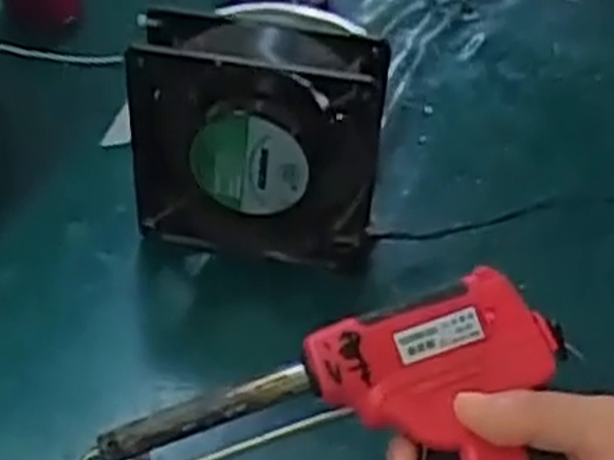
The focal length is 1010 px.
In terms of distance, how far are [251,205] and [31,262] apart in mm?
119

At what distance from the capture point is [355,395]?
0.38m

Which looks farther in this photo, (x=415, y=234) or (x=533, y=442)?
(x=415, y=234)

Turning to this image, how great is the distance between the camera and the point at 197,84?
479mm

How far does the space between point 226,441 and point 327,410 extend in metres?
0.04

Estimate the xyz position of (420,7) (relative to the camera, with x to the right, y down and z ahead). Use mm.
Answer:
(80, -156, 722)

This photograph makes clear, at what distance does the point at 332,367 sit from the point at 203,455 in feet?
0.20

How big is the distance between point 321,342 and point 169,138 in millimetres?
168

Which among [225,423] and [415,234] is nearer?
[225,423]

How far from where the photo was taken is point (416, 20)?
71.4cm

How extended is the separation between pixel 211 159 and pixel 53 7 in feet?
0.81

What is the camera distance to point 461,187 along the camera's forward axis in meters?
0.58

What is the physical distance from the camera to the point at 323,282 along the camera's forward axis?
533 mm

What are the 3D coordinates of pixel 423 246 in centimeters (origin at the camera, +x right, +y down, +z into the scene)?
(6.2, 0.9, 54.3)

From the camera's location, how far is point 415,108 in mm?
641

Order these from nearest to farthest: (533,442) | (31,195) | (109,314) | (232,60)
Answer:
(533,442) < (232,60) < (109,314) < (31,195)

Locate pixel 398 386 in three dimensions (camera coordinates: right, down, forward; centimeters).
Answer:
(3.4, 5.9, 37.7)

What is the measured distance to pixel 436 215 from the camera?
1.808 feet

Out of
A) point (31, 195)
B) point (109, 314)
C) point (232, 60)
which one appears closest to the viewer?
point (232, 60)

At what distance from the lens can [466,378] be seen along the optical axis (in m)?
0.38

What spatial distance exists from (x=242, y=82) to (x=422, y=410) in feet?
0.62

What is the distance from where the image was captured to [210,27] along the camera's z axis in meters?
0.48

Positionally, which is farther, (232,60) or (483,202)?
(483,202)
